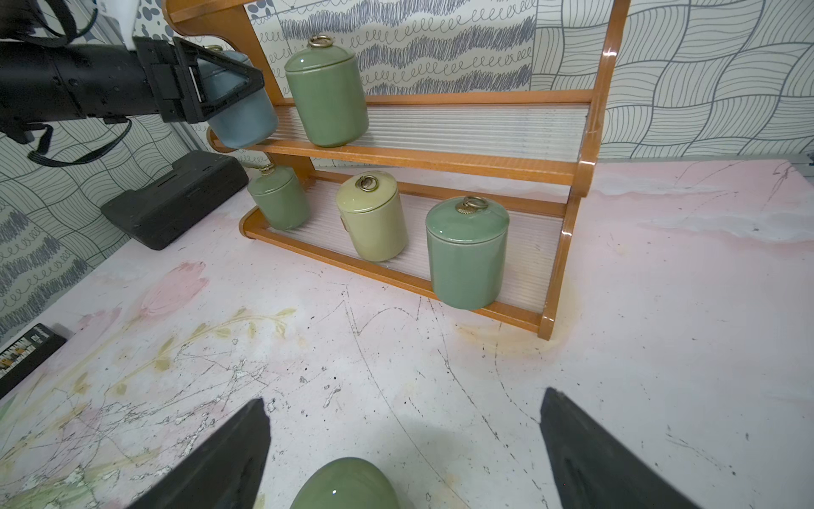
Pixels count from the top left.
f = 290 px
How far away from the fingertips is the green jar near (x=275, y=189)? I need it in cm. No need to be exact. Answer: 41 centimeters
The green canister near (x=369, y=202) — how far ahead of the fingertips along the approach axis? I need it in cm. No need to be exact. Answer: 26 centimeters
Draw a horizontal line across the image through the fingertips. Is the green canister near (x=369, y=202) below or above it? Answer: above
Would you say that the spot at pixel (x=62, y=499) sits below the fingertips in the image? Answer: yes
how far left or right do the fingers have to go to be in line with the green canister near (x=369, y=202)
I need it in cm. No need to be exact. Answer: left: 4 centimeters
